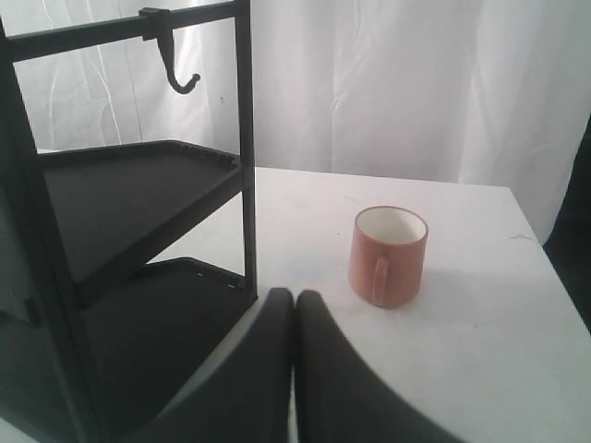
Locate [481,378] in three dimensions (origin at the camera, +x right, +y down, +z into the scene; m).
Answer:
(0.181, 0.170, 0.444)

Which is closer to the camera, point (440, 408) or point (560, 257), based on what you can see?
point (440, 408)

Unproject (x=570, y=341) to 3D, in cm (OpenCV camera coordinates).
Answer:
(29.3, 14.8, 48.8)

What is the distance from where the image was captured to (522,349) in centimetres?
47.7

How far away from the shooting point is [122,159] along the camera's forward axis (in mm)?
460

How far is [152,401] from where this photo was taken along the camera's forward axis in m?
0.398

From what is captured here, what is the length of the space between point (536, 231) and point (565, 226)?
0.188 meters

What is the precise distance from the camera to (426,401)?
0.421 m

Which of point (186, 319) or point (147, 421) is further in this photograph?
point (186, 319)

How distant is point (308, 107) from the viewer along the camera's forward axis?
2.825 feet

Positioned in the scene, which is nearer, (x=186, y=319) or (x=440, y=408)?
(x=440, y=408)

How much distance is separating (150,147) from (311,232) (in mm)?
272

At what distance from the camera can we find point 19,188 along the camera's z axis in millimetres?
240

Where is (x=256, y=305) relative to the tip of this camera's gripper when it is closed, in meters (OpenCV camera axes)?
(-0.043, 0.087, 0.403)

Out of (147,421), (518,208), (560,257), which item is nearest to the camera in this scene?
(147,421)

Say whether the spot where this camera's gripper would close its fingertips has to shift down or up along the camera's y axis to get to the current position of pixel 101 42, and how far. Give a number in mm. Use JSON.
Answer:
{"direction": "up", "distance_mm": 120}

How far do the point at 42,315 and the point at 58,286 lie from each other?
19 millimetres

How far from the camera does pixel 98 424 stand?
32.7cm

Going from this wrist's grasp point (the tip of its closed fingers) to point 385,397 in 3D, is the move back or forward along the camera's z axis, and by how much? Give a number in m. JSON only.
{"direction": "back", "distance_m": 0.048}

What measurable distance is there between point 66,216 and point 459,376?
38.3 cm

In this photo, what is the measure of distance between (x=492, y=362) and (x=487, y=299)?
9.8 centimetres

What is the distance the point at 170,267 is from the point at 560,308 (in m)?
0.462

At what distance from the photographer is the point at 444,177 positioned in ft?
2.934

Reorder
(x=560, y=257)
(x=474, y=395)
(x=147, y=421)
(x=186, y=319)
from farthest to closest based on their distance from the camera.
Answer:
(x=560, y=257) > (x=186, y=319) > (x=474, y=395) > (x=147, y=421)

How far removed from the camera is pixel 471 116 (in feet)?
2.716

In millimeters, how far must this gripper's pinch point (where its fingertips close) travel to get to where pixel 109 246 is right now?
239

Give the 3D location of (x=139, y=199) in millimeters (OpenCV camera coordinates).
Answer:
(-131, -2, 388)
